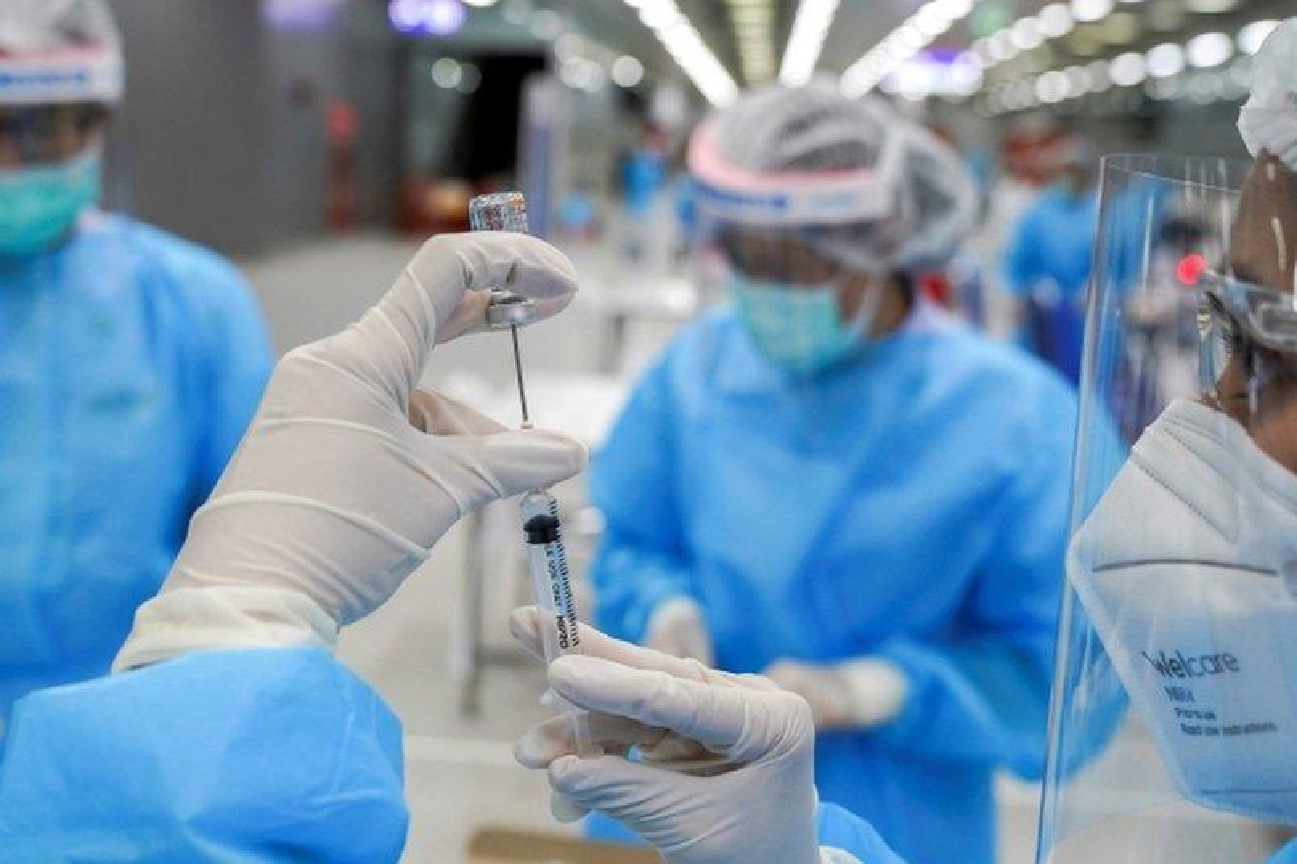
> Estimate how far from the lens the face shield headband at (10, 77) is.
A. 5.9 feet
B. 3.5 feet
A. 5.9 feet
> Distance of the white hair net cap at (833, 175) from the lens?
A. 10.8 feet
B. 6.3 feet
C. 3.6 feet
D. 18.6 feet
B. 6.3 feet
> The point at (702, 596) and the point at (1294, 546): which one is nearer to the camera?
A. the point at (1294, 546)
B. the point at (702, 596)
A. the point at (1294, 546)
